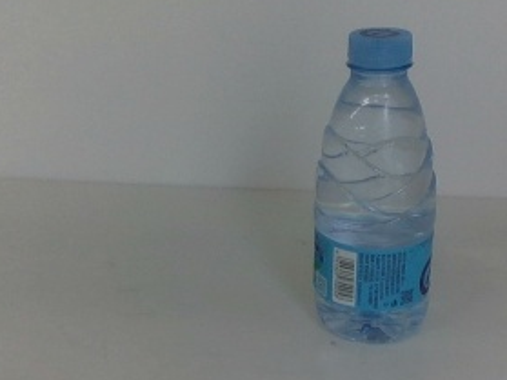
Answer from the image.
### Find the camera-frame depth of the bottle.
16.1 inches.

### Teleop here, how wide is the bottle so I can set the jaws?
2.4 inches.

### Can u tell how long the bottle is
6.5 inches.

